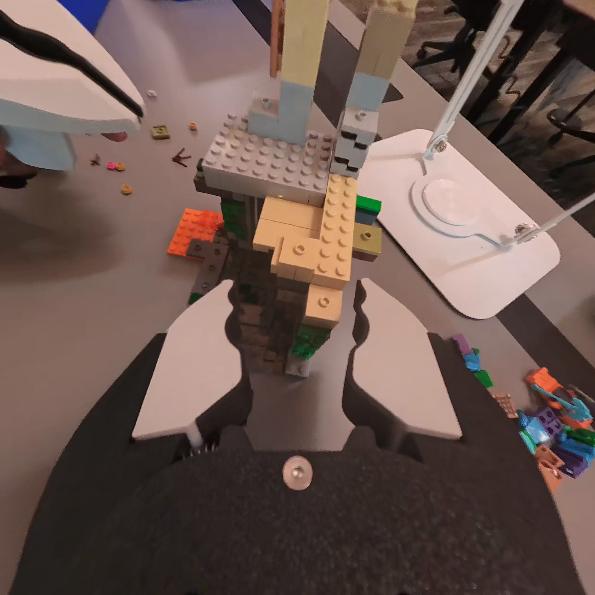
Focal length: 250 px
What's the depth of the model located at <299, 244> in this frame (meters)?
approximately 0.109 m

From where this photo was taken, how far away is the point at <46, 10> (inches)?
approximately 3.9 in

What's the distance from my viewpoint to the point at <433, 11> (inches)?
approximately 92.7 in

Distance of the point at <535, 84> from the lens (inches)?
approximately 49.4 in

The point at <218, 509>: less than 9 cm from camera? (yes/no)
yes

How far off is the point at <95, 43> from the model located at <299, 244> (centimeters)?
approximately 12.1 cm

